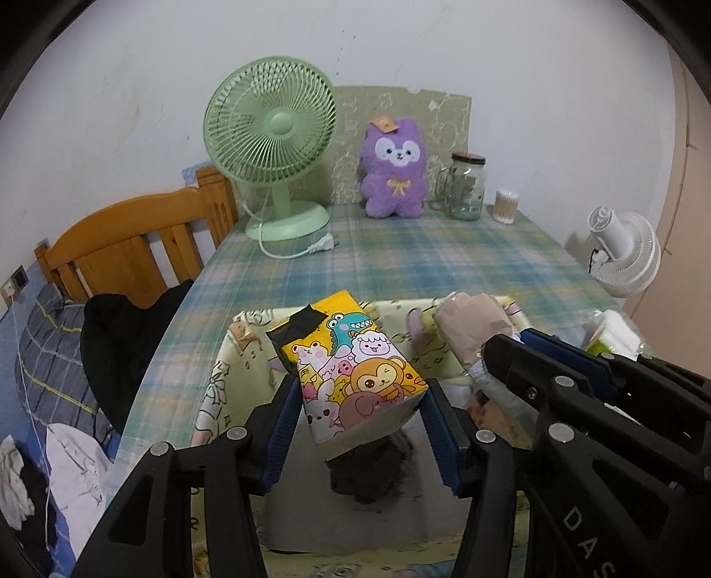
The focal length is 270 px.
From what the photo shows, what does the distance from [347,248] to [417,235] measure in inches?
5.13

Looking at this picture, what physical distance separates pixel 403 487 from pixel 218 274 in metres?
0.384

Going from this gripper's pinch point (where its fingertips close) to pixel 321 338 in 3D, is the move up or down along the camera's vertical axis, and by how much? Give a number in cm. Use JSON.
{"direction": "up", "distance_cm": 2.2}

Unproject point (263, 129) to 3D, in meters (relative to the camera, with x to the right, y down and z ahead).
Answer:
(-0.132, -0.253, 0.304)

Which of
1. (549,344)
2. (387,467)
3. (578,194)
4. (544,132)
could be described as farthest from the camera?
(578,194)

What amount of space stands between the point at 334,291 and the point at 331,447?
0.263m

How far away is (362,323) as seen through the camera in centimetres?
12.9

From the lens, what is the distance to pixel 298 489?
0.162 m

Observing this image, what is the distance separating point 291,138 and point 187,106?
1.169ft

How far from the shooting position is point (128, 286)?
630 mm

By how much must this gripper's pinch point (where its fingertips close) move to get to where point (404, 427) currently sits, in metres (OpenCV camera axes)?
(0.036, 0.056, 0.067)

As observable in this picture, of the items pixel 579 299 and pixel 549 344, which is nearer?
pixel 549 344

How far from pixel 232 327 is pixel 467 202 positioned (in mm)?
516

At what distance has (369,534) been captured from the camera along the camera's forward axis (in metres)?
0.137

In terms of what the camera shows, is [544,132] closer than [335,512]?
No

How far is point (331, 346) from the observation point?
120 mm

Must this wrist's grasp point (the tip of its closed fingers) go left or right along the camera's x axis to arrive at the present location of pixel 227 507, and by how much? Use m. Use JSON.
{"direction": "left", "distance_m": 0.030}

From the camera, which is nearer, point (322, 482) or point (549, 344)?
point (549, 344)

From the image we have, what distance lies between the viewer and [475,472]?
64 mm

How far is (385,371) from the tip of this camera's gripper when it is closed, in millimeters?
26

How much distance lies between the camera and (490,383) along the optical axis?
108 millimetres

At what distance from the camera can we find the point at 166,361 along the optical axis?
0.841 feet

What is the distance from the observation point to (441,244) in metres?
0.441

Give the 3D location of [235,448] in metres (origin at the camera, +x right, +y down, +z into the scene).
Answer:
(-0.036, 0.040, 0.067)

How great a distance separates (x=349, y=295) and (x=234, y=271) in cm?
31.6

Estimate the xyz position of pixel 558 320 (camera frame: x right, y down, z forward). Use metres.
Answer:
(0.264, 0.013, 0.291)

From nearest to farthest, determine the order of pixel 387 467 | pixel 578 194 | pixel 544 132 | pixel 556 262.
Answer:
pixel 387 467 < pixel 556 262 < pixel 544 132 < pixel 578 194
